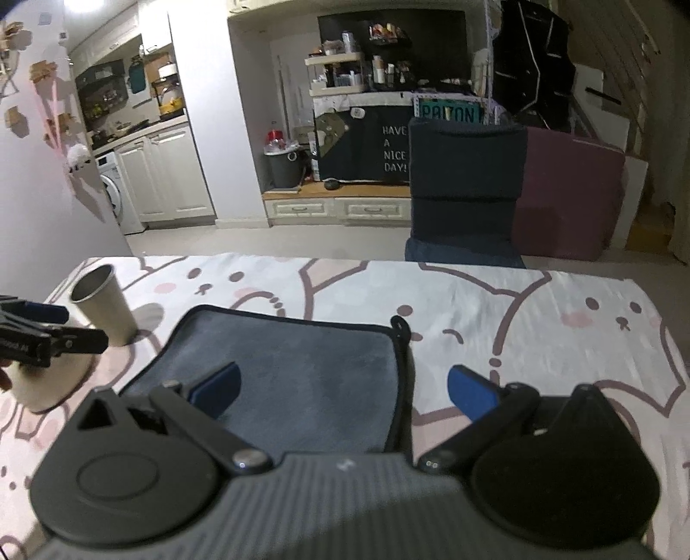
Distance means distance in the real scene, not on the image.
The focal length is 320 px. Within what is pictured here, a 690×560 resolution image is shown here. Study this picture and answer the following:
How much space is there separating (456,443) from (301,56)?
7.911 feet

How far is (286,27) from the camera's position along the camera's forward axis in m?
1.619

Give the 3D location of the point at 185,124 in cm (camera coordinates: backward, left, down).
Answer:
(-178.6, 110.1, -116.1)

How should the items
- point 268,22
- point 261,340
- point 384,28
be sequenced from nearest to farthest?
1. point 261,340
2. point 384,28
3. point 268,22

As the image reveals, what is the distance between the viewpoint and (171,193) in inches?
86.78

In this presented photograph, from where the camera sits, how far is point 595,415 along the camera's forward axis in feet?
0.209

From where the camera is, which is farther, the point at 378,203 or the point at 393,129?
the point at 378,203

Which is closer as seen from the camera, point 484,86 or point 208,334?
point 208,334

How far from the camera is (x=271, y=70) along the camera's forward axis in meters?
1.838

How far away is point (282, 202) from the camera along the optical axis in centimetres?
206.7

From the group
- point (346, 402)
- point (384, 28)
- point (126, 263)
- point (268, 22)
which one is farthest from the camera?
point (268, 22)

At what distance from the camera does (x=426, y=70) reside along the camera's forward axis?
165.2cm

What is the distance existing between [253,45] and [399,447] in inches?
90.31

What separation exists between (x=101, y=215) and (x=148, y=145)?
4.617 ft

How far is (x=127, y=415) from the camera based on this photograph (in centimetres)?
6.7

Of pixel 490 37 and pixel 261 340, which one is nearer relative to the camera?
pixel 261 340

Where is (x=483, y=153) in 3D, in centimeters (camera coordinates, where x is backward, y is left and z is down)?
(-84.6, -41.9, -42.4)

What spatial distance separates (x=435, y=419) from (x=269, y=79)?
2348 mm

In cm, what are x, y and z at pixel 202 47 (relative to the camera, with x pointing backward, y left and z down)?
(-138.9, 87.8, -151.2)

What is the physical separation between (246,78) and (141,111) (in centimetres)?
140.2

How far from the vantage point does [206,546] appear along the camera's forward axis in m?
0.033

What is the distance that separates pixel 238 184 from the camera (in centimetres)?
202.9

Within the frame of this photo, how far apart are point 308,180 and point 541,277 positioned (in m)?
1.948
